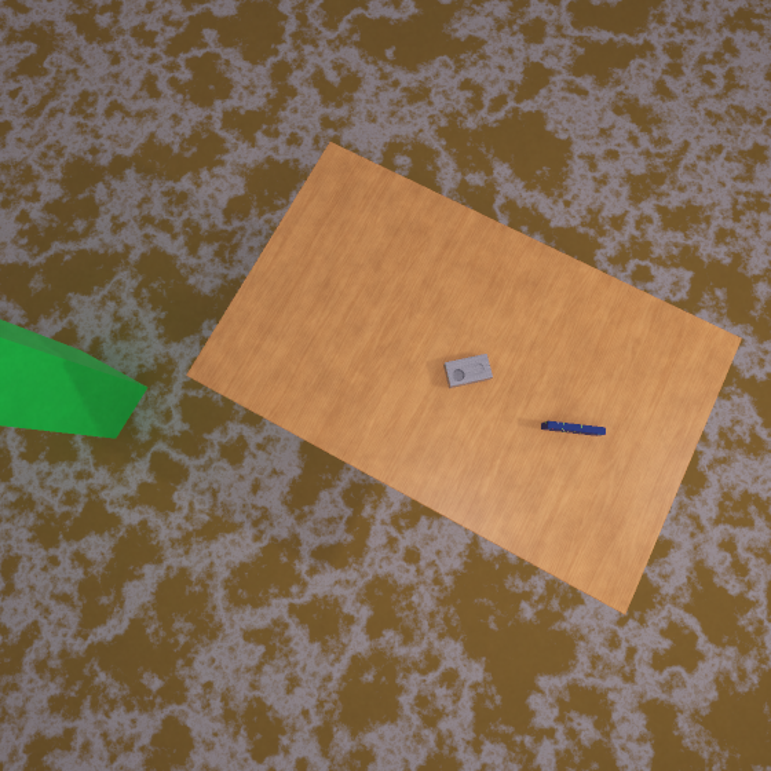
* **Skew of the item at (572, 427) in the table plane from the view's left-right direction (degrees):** 7
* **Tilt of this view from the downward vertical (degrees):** 10
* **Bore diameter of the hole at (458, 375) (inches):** 1.2
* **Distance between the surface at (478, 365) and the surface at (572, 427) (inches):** 10.0
